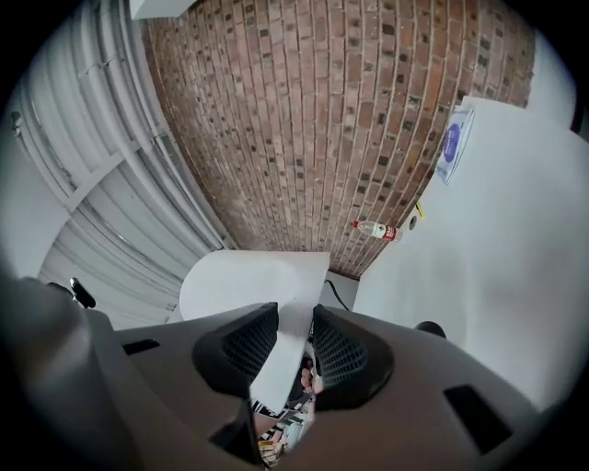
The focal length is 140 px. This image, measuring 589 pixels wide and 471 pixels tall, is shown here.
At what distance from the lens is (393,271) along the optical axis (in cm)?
51.7

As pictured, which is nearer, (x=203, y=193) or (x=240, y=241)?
(x=203, y=193)

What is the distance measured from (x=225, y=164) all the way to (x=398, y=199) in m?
1.12

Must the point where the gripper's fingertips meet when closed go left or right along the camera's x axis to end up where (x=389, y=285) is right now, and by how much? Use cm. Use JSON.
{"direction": "right", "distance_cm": 41.1}

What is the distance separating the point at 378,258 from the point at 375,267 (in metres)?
0.06

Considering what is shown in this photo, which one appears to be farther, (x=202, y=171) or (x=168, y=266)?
(x=168, y=266)

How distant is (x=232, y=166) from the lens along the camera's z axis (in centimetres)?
88.5

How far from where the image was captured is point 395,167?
50.2 cm

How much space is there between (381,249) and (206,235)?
1.79 m

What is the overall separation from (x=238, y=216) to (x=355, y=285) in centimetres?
138.3

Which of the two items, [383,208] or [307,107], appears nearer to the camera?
[307,107]

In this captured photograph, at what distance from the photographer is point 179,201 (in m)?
1.10

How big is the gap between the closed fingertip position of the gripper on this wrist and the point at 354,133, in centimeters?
65.7

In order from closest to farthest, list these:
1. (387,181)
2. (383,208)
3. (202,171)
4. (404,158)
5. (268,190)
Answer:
(404,158), (387,181), (383,208), (268,190), (202,171)

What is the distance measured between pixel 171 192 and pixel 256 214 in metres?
0.85

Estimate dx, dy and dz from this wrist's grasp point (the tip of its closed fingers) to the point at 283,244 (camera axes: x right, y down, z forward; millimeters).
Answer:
(-113, 36, 1350)

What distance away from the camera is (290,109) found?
19.18 inches

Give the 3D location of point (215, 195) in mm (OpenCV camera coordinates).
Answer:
(-809, -412, 1275)

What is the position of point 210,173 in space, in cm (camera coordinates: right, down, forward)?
(-73.7, -54.3, 103.7)

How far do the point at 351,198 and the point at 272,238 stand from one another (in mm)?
944

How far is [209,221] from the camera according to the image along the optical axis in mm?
1481

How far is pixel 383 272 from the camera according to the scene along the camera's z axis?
0.62 meters

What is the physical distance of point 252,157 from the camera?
0.77 meters

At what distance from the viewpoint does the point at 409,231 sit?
461mm

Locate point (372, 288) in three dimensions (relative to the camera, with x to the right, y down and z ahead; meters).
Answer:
(0.437, 0.299, 0.703)

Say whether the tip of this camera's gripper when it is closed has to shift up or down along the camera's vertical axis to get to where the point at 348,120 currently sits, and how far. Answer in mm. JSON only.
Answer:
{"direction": "up", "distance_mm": 520}

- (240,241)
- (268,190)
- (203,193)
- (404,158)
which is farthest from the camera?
(240,241)
